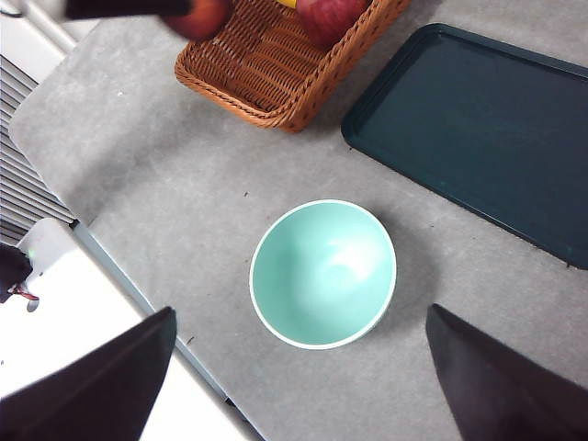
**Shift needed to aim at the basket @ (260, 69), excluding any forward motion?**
left: 4.9 cm, then up: 6.0 cm

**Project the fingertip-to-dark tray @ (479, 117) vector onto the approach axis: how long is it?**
roughly 28.5 cm

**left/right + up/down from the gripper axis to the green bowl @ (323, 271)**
right: 2.0 cm, then down: 10.9 cm

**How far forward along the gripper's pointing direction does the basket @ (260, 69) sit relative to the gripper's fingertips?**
roughly 42.9 cm

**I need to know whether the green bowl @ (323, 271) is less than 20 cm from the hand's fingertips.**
no

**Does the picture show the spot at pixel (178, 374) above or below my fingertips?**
below

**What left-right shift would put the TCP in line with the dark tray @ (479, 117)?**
right: 16.2 cm

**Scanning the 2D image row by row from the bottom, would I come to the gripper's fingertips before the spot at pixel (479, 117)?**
yes

